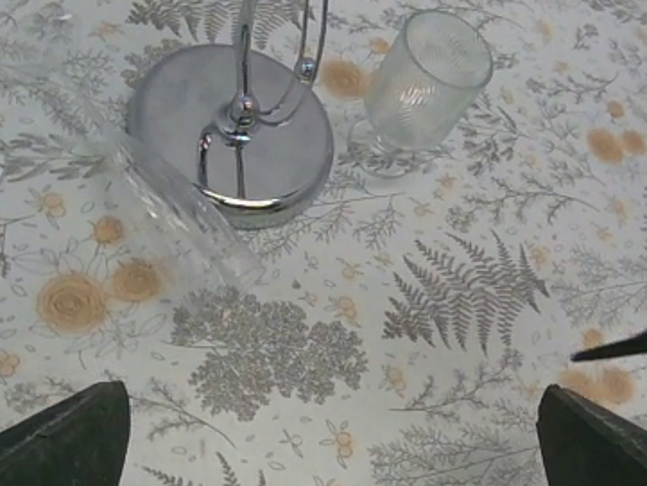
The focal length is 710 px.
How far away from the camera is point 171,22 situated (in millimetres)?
555

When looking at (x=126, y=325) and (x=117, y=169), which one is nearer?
(x=126, y=325)

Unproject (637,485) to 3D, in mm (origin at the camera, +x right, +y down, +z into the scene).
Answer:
(45, 35, 97)

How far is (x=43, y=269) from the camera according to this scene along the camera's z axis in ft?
1.408

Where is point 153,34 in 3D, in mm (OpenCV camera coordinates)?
(-126, -153, 543)

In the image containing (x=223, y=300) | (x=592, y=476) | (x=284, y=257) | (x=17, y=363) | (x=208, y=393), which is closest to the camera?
(x=592, y=476)

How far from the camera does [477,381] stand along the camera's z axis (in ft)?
1.623

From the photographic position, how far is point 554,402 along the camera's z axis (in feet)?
0.456

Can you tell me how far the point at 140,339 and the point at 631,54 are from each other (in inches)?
23.52

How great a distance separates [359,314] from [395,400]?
6.5 cm

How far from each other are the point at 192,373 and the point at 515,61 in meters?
0.437

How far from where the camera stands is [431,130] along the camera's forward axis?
0.494 m

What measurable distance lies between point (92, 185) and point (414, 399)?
0.256 metres

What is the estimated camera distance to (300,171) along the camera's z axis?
50.5 cm

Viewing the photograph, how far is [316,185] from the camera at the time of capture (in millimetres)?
509

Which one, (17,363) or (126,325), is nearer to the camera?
(17,363)

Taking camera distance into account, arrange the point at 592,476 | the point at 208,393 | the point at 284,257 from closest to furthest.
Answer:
the point at 592,476
the point at 208,393
the point at 284,257

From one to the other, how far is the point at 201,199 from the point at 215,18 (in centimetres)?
16.9

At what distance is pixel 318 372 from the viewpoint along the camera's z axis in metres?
0.457

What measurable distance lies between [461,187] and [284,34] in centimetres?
18.9

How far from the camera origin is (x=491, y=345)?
0.514 m

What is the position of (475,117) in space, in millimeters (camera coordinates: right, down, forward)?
(132, -108, 621)

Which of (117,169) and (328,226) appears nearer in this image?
(117,169)
